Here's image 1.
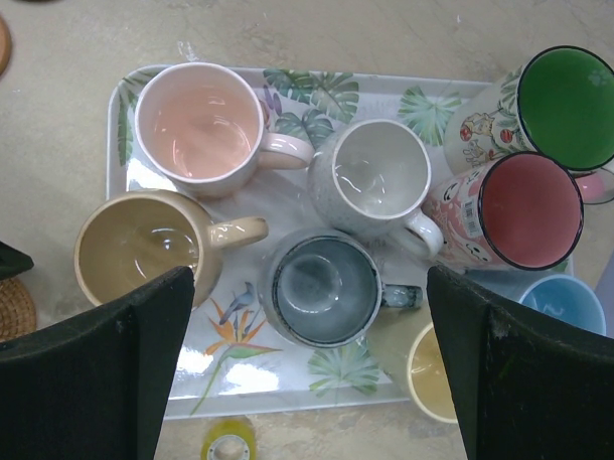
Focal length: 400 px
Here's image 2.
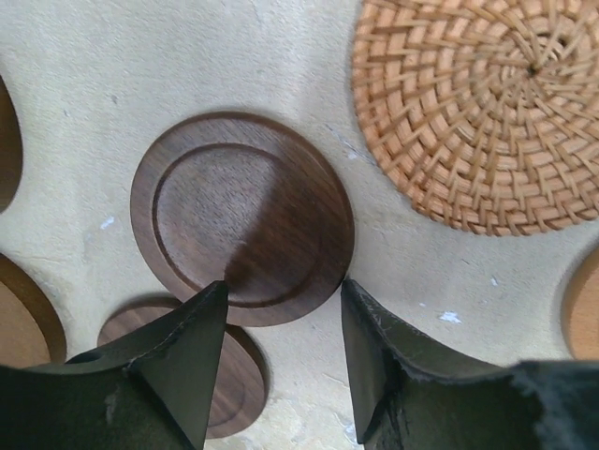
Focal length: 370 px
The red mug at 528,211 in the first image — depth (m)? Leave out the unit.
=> 0.328
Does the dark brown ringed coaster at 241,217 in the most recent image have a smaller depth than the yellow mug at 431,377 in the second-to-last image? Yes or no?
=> yes
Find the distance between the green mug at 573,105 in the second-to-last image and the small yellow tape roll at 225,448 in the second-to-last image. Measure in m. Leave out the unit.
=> 0.434
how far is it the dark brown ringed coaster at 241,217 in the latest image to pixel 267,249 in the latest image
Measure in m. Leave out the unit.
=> 0.016
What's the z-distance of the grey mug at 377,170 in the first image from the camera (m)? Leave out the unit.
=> 0.370
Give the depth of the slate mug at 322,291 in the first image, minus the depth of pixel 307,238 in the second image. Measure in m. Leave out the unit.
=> 0.222
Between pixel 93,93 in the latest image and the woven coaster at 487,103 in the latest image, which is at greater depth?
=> pixel 93,93 in the latest image
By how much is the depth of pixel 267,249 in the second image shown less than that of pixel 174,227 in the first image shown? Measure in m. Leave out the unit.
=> 0.188
